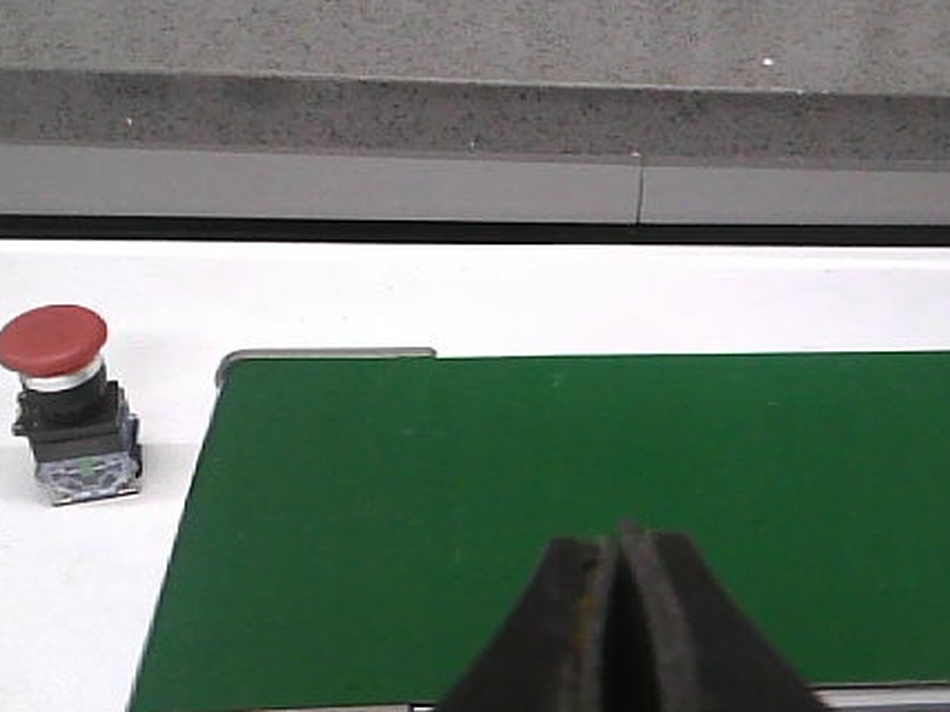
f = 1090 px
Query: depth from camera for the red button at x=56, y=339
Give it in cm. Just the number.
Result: 40.6
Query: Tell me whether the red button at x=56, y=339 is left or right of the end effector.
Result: left
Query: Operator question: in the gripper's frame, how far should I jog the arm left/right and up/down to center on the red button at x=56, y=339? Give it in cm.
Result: left: 19.8 / down: 6.3
